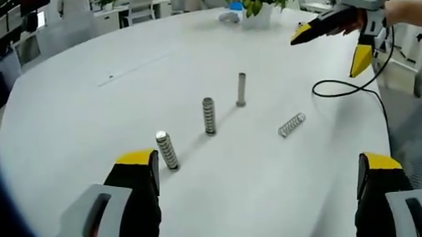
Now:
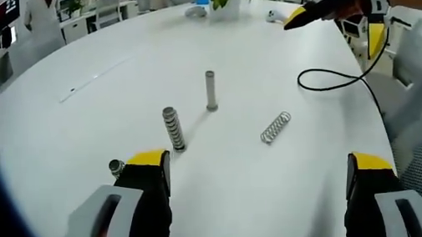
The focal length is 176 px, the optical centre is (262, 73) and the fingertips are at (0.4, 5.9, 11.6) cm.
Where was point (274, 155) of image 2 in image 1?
[289, 151]
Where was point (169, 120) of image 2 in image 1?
[207, 107]
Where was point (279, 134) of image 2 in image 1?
[294, 131]
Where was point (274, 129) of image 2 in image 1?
[290, 126]
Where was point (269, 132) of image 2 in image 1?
[286, 127]
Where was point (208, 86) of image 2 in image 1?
[240, 85]
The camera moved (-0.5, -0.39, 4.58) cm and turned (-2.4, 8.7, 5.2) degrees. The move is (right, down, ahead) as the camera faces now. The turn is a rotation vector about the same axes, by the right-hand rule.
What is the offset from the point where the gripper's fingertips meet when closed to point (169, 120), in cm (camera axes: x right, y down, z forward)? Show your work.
Same point in image 1: (207, 107)
Lens distortion: too large to triangulate
Depth by eye ≈ 14.6 cm
Right of the camera ≈ -8.8 cm
Down from the camera ≈ 4.5 cm
Offset = (right, down, depth) - fingertips = (-8.8, 4.5, 14.6) - (0.4, 5.9, 11.6) = (-9.2, -1.4, 3.0) cm
Would closing now pinch that exact spot? no
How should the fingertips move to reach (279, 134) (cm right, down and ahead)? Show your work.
Same point in image 1: (294, 131)
Lens distortion: small
Without the rotation = (294, 131) rotated by (2.4, -8.7, -5.2) degrees = (271, 120)
Parallax in y = 120 - 134 = -14 px
Pixels from centre = 120 - 73 = 47 px
Depth = (focal length · move down - pixels from centre · move ahead) / parallax = (176 · (-0.39) - 47 · 4.58) / (-14) = (-68.64 - 215.26) / (-14) = -283.9 / (-14) = 20.3 cm
Right of the camera ≈ 2.1 cm
Down from the camera ≈ 7.4 cm
Offset = (right, down, depth) - fingertips = (2.1, 7.4, 20.3) - (0.4, 5.9, 11.6) = (1.7, 1.5, 8.7) cm
Would closing now pinch that exact spot? no
